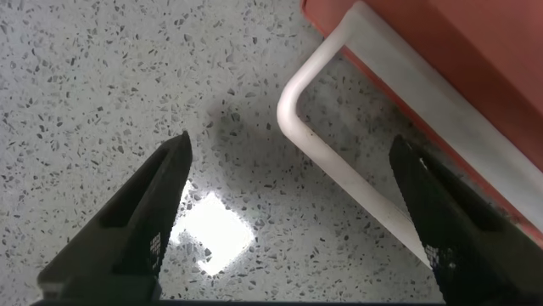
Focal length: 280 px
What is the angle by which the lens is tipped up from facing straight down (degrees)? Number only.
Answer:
5
